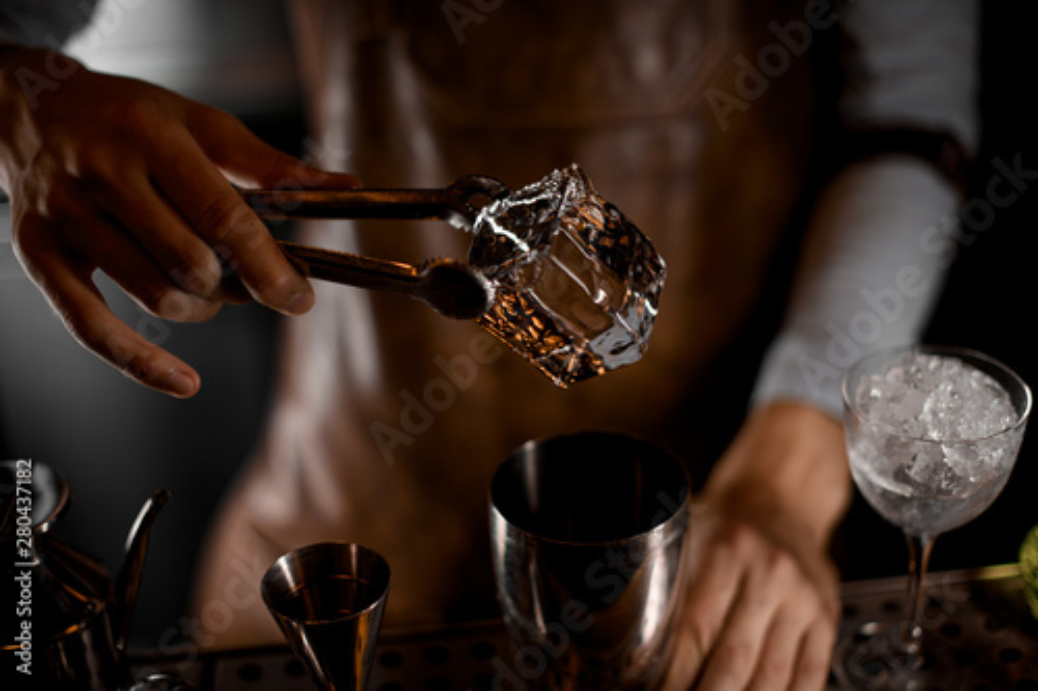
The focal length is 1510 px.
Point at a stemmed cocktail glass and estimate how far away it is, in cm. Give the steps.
Pixel: (924, 480)
Edge pixels: (887, 687), (949, 347)
Apparent span = √((949 - 887)² + (687 - 347)²) = 346 px
Real span ≈ 14.7 cm
Distance from the camera = focal length × real span / apparent span = 1510 × 14.7 / 346 = 64.2 cm
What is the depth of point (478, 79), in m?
0.915
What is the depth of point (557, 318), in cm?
54.0
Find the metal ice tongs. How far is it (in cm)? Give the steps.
Pixel: (380, 272)
Edge pixels: (241, 196), (490, 285)
Apparent span = √((490 - 241)² + (285 - 196)²) = 264 px
Real span ≈ 9.4 cm
Distance from the camera = focal length × real span / apparent span = 1510 × 9.4 / 264 = 53.8 cm
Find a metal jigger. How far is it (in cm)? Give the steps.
Pixel: (331, 609)
Edge pixels: (316, 544), (347, 689)
Apparent span = √((347 - 316)² + (689 - 544)²) = 148 px
Real span ≈ 5.6 cm
Distance from the camera = focal length × real span / apparent span = 1510 × 5.6 / 148 = 57.1 cm
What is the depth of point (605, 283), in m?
0.540
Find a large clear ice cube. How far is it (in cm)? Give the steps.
Pixel: (567, 277)
Edge pixels: (517, 191), (617, 366)
Apparent span = √((617 - 517)² + (366 - 191)²) = 202 px
Real span ≈ 7.2 cm
Distance from the camera = focal length × real span / apparent span = 1510 × 7.2 / 202 = 53.8 cm
